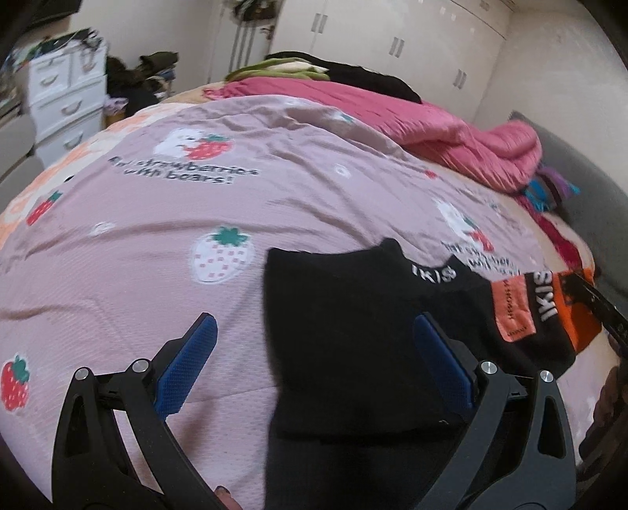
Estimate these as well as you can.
**Camera distance of the pink strawberry bedspread located at x=176, y=219 (millimeters)? Roughly is fine.**
238 mm

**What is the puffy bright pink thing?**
It looks like a quilted blanket or comforter bunched up on the bed.

**Depth-wise, which is further back, the small black garment located at x=353, y=333 or the spot at pixel x=167, y=115?**
the spot at pixel x=167, y=115

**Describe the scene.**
A black garment with orange and white details on its sleeve is spread on a bed covered in a pink strawberry-print sheet. Two dark gripper arms with blue pads reach in from the bottom of the view. Behind the bed are white cabinets and a white chest of drawers.

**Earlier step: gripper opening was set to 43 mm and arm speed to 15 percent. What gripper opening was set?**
43 mm

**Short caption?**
Grippers over a black top on a bed

